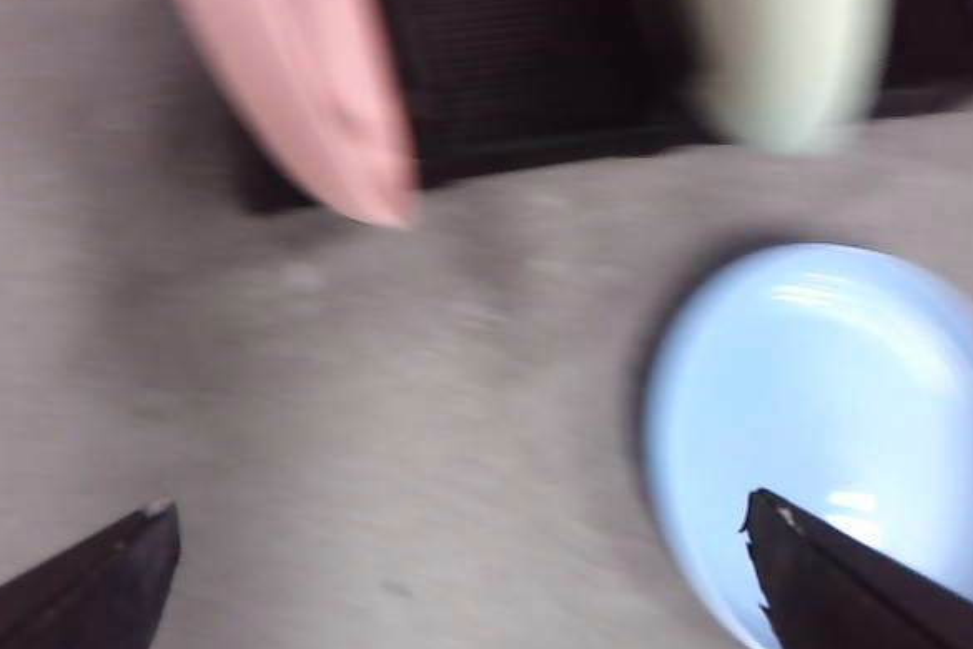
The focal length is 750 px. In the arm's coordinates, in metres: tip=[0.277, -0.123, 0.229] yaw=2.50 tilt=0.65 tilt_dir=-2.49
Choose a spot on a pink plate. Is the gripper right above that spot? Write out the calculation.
Pink plate: at (290, 60)
Where the gripper would land: (366, 532)
Error right in the picture ≈ -0.036 m
Error up in the picture ≈ 0.114 m
Picture right, in the arm's axes = (cos(yaw), sin(yaw)) = (cos(2.50), sin(2.50)) = (-0.801, 0.598)
Picture up, in the arm's axes = (-sin(yaw), cos(yaw)) = (-0.598, -0.801)
Move = error right · picture right + error up · picture up = -0.036 · (-0.801, 0.598) + 0.114 · (-0.598, -0.801) = (-0.039, -0.113) m
Target = tip + move = (0.277, -0.123) + (-0.039, -0.113) = (0.238, -0.236) m
Distance to move = √((-0.039)² + (-0.113)²) = 0.120 m
Lined up (within 0.02 m)? 0.120 ≥ 0.02, so no
